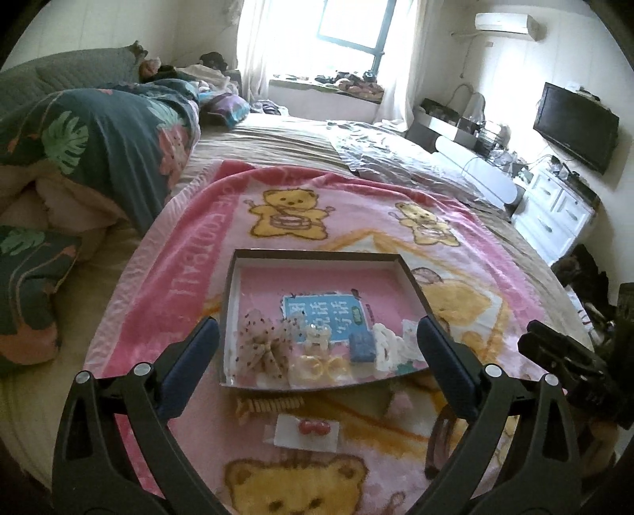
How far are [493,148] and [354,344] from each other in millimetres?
2407

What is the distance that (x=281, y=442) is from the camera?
0.20m

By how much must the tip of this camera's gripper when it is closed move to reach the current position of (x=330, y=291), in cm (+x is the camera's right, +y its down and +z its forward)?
(2.3, 2.9, 26.5)

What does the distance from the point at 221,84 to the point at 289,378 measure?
2.26 metres

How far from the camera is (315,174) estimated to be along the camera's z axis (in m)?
0.70

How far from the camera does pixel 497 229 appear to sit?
2.541 ft

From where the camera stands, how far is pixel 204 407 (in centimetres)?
21.9

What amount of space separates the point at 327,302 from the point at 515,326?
44.2cm

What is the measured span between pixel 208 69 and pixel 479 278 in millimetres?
2530

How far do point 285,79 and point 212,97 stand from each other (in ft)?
5.35

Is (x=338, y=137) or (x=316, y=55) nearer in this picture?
(x=338, y=137)

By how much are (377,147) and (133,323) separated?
128.8 centimetres

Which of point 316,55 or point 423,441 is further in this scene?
point 316,55

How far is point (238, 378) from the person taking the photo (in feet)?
0.80

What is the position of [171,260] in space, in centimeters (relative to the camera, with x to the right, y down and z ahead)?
(-25.6, 1.4, 37.8)

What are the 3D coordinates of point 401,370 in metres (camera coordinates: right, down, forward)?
(0.118, 0.163, 0.292)

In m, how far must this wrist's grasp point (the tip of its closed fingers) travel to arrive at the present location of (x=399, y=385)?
0.20

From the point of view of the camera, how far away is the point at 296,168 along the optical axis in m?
0.69

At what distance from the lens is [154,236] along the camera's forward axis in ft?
1.24

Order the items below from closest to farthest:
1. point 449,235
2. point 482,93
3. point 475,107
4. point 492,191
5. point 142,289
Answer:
point 142,289 < point 449,235 < point 492,191 < point 482,93 < point 475,107

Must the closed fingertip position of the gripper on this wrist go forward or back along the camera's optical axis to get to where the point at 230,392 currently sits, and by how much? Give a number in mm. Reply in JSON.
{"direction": "forward", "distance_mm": 111}

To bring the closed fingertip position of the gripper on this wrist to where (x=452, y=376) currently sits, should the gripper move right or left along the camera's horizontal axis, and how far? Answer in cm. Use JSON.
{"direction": "right", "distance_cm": 5.1}

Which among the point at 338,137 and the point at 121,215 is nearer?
the point at 121,215

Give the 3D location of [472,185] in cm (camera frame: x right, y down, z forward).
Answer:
(85.5, -36.4, 110.3)

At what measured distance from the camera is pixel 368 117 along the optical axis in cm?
258.8

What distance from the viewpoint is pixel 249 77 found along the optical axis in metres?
1.99

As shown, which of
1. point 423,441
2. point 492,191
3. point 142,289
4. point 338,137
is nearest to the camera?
point 423,441
